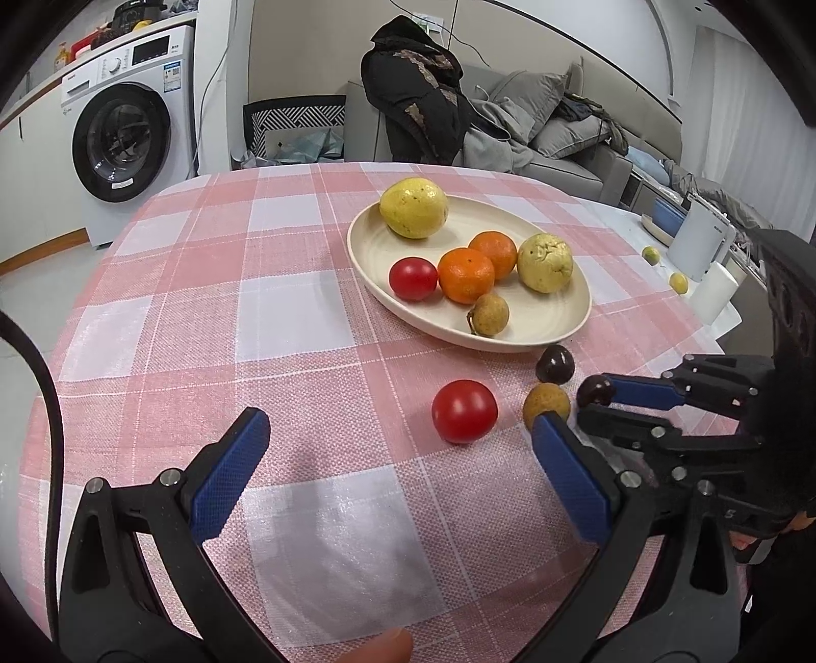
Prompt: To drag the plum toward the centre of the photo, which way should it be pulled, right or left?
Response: left

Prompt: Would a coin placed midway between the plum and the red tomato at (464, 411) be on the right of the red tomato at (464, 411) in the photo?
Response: yes

